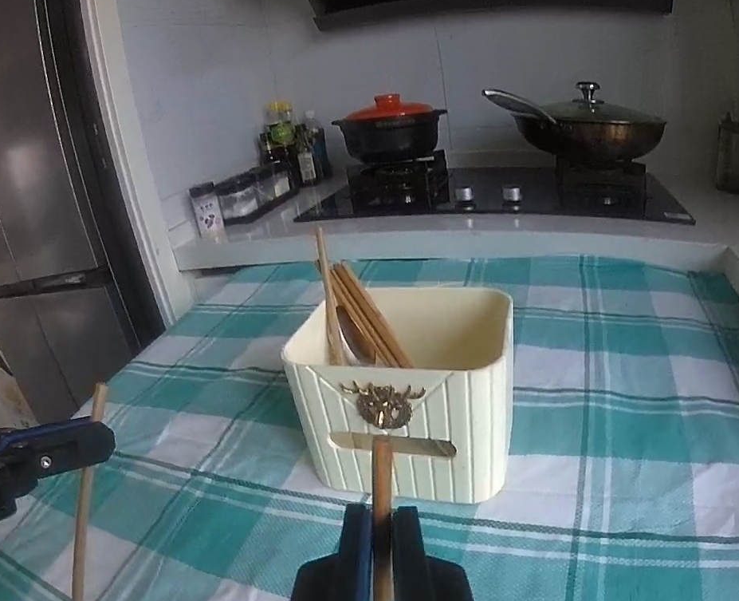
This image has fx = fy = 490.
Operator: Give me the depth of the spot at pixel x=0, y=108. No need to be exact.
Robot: 91 centimeters.
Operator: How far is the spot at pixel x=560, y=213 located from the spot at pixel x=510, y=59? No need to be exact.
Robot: 58 centimeters.
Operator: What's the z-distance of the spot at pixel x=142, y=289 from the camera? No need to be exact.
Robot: 97 centimeters.
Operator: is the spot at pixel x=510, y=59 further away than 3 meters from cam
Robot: No.
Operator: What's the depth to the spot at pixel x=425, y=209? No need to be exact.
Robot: 91 centimeters.
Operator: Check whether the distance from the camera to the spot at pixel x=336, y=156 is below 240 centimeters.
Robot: Yes.
